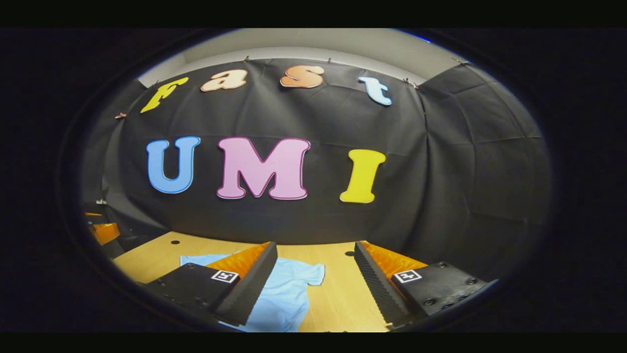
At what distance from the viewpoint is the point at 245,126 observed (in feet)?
1.627

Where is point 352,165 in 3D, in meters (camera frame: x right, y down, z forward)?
(0.164, -0.055, 0.617)

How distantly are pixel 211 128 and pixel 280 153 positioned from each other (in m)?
0.330

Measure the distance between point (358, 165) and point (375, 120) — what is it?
253 mm

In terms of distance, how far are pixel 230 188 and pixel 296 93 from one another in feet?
1.657

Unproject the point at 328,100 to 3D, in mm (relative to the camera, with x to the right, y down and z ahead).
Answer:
(58, -352, 531)

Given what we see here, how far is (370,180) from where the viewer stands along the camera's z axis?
2.136 ft

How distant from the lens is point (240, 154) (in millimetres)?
520

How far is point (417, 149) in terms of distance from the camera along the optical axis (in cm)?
62.8

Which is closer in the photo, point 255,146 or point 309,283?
point 309,283

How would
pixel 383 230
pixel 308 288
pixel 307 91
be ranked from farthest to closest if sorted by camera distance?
pixel 383 230 > pixel 307 91 > pixel 308 288

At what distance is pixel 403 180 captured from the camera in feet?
2.187

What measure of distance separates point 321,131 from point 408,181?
1.704 ft

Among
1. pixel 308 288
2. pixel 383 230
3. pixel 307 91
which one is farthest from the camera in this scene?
pixel 383 230

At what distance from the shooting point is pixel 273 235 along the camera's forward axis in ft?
2.104

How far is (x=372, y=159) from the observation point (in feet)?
2.053

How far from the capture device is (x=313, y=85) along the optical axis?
498mm

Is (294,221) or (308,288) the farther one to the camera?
(294,221)

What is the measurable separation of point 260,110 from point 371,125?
459 mm

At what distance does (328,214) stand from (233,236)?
49.4cm

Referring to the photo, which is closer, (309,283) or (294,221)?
(309,283)

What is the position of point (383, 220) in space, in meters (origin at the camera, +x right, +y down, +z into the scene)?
(0.381, 0.268, 0.723)

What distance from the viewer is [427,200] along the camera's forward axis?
625 millimetres
